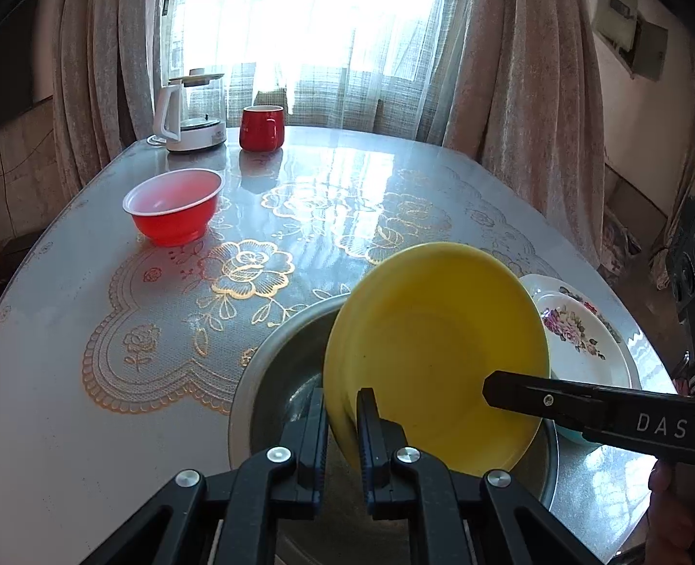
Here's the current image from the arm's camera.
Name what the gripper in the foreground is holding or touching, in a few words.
A yellow bowl
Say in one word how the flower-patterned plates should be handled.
Gently
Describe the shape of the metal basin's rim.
The metal basin has a round rim.
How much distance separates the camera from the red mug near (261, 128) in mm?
484 millimeters
